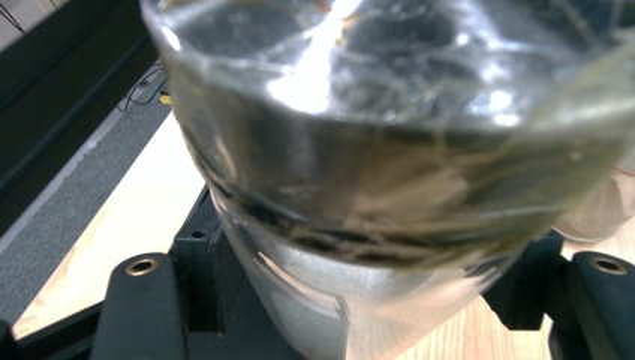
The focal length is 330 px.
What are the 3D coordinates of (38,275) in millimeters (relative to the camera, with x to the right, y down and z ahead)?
(-980, 332, 1131)

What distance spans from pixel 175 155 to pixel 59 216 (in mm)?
1206

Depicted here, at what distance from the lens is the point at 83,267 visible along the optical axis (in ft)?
1.11

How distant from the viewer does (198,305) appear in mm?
78

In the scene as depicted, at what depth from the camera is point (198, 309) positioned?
0.08 meters

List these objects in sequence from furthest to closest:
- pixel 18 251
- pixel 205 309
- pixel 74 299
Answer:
pixel 18 251 → pixel 74 299 → pixel 205 309

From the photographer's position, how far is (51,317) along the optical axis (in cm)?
30.9

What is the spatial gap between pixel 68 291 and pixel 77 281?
0.038 feet

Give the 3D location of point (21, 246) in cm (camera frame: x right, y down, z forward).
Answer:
(-111.3, 24.9, 121.3)

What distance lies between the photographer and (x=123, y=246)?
1.153 feet

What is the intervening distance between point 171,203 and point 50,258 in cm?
114.6

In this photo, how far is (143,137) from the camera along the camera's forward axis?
147.3cm

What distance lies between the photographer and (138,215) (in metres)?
0.37

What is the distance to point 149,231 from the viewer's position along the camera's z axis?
35.9 cm

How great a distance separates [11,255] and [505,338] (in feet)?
5.25

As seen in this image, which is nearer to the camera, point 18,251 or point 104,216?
point 104,216

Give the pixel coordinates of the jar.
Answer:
(390,150)
